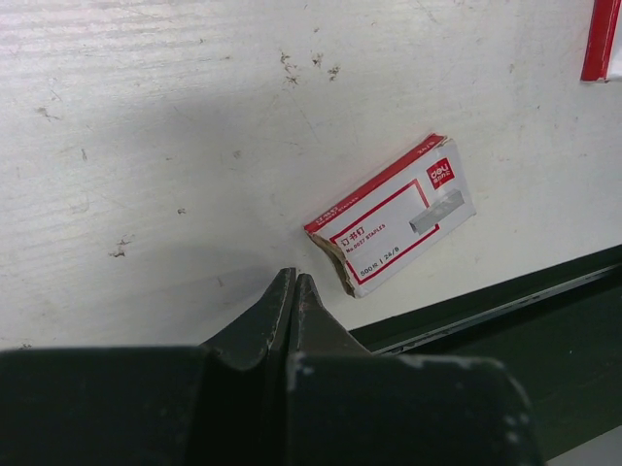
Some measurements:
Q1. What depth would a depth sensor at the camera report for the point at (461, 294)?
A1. Roughly 19.6 cm.

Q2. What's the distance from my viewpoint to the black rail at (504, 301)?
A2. 21.7 cm from the camera.

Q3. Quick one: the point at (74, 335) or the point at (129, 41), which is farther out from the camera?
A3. the point at (74, 335)

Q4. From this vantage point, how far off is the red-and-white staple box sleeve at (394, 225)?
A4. Looks like 15.5 cm.

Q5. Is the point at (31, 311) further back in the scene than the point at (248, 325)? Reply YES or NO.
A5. YES.

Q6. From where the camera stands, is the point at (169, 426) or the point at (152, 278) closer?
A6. The nearer one is the point at (169, 426).

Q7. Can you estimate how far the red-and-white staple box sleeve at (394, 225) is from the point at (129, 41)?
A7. ~11.3 cm

